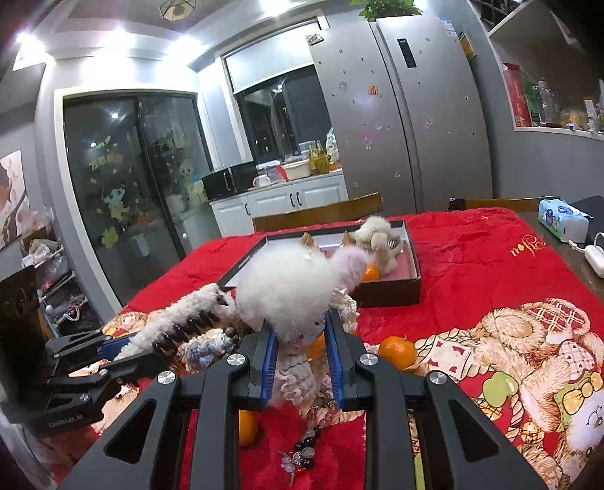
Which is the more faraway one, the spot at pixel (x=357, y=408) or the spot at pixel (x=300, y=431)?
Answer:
The spot at pixel (x=300, y=431).
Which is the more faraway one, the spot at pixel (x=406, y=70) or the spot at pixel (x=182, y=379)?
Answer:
The spot at pixel (x=406, y=70).
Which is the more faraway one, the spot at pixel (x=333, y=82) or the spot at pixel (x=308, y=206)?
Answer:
The spot at pixel (x=308, y=206).
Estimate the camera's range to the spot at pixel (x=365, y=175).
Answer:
Approx. 122.3 cm.
